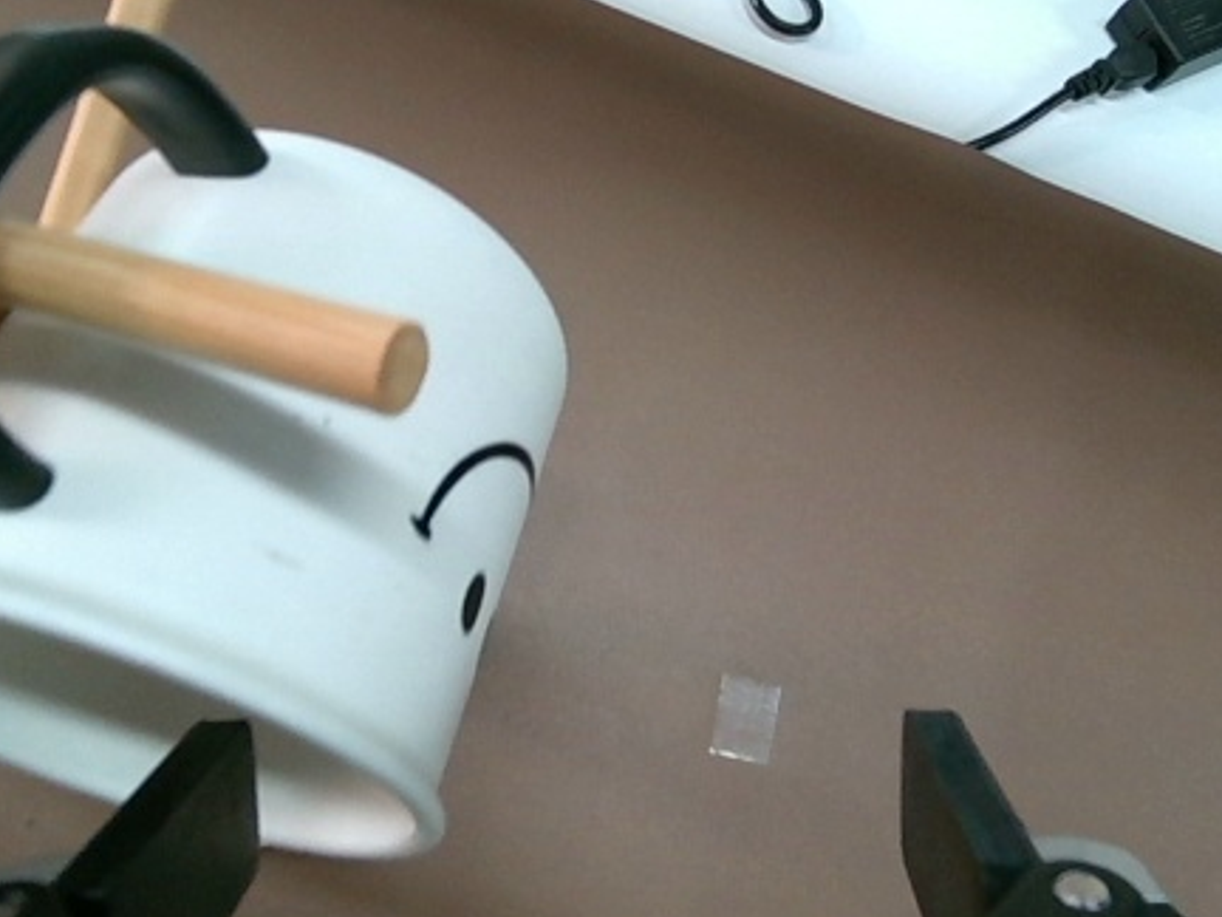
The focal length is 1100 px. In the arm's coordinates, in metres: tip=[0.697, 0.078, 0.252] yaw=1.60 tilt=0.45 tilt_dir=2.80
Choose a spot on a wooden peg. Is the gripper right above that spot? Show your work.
Wooden peg: pixel (207, 309)
Where the gripper would land: (511, 717)
Error right in the image ≈ -0.045 m
Error up in the image ≈ 0.043 m
Image right, in the arm's axes = (cos(yaw), sin(yaw)) = (cos(1.60), sin(1.60)) = (-0.029, 1.000)
Image up, in the arm's axes = (-sin(yaw), cos(yaw)) = (-1.000, -0.029)
Move = error right × image right + error up × image up = -0.045 × (-0.029, 1.000) + 0.043 × (-1.000, -0.029) = (-0.042, -0.046) m
New position = tip + move = (0.697, 0.078) + (-0.042, -0.046) = (0.655, 0.032) m
Length of the move = √((-0.042)² + (-0.046)²) = 0.062 m
Lined up (within 0.02 m)? 0.062 ≥ 0.02, so no
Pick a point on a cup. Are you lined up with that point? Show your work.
Cup: pixel (219, 510)
Where the gripper would land: (511, 717)
Error right in the image ≈ -0.048 m
Error up in the image ≈ 0.028 m
Image right, in the arm's axes = (cos(yaw), sin(yaw)) = (cos(1.60), sin(1.60)) = (-0.029, 1.000)
Image up, in the arm's axes = (-sin(yaw), cos(yaw)) = (-1.000, -0.029)
Move = error right × image right + error up × image up = -0.048 × (-0.029, 1.000) + 0.028 × (-1.000, -0.029) = (-0.027, -0.049) m
New position = tip + move = (0.697, 0.078) + (-0.027, -0.049) = (0.670, 0.029) m
Length of the move = √((-0.027)² + (-0.049)²) = 0.056 m
Lined up (within 0.02 m)? 0.056 ≥ 0.02, so no
